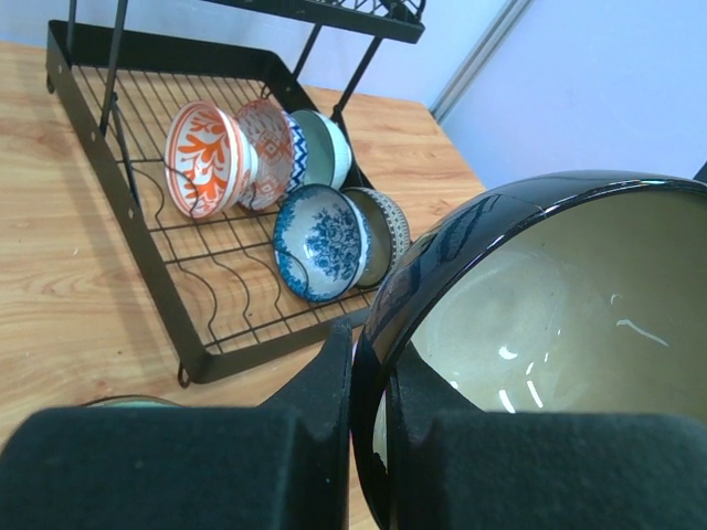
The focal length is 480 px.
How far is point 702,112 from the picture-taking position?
655 mm

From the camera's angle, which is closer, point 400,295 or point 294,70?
point 400,295

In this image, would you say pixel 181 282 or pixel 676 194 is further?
pixel 181 282

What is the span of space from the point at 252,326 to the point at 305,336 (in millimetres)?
64

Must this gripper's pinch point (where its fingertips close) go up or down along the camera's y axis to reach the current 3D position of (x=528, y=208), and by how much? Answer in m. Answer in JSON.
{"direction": "up", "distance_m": 0.032}

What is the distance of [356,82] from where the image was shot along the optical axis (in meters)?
0.57

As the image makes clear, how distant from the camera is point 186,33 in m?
0.63

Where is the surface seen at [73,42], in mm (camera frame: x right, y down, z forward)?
(-291, -231, 506)

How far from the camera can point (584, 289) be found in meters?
0.15

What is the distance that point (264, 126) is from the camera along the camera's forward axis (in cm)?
51.3

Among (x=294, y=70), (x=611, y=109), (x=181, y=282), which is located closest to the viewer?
(x=181, y=282)

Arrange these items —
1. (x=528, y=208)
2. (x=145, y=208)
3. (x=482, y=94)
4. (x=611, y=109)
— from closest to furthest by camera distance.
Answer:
(x=528, y=208), (x=145, y=208), (x=611, y=109), (x=482, y=94)

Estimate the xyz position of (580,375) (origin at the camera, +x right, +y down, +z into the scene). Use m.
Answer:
(0.077, 0.038, 0.158)

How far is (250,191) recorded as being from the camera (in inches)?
21.07

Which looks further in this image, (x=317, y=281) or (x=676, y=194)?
(x=317, y=281)

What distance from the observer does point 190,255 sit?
0.49 meters

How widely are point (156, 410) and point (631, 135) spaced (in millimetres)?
854

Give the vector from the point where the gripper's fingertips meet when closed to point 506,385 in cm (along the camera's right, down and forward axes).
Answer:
(4.7, 2.2, 1.3)

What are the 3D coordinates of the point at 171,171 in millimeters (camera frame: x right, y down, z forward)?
(-193, -99, 516)

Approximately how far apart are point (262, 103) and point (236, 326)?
239 millimetres

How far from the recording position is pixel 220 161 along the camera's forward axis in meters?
0.54

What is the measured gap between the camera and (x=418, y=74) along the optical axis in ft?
2.96

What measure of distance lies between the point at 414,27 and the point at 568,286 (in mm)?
400

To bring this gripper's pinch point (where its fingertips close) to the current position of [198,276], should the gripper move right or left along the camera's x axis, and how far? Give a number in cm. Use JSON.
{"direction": "left", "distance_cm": 15.4}

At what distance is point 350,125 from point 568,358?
68.8 cm

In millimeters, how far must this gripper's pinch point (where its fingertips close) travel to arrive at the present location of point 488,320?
41

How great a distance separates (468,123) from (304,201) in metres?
0.58
